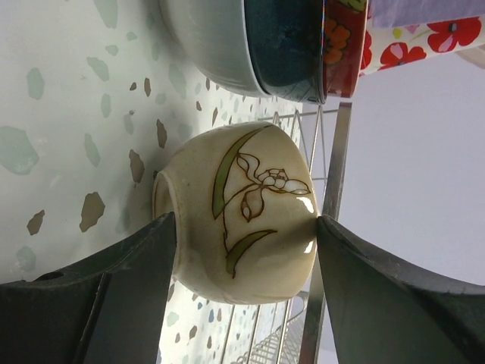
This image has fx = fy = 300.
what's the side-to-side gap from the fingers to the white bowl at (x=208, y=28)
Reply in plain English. Close to 1.9 cm left.
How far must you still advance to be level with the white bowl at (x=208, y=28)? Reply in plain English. Looks like 7.1 cm.
